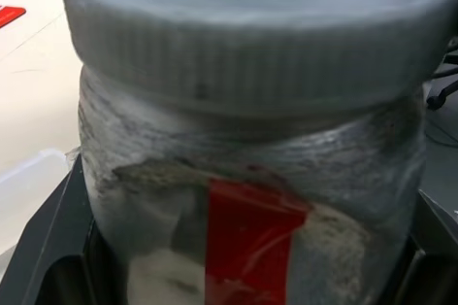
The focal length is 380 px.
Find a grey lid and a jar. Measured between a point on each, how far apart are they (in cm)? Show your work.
Grey lid: pixel (247, 19), depth ≈ 4.3 cm
Jar: pixel (258, 58), depth ≈ 4.4 cm
Gap across the image ≈ 0.5 cm
Depth gap = 4.4 - 4.3 = 0.1 cm
Total distance = √(gap across the image² + depth gap²) = √(0.5² + 0.1²) = 0.5 cm
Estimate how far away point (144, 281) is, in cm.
6.0
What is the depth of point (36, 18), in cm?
53.8
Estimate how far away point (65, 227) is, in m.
0.063
